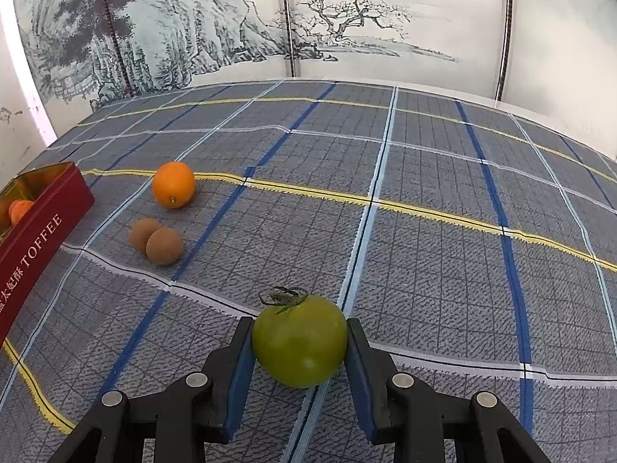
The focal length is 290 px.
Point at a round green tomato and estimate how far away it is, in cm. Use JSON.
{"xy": [299, 339], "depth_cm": 9.9}
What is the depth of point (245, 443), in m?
0.104
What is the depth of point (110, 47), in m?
0.548
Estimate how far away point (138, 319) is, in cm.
15.0
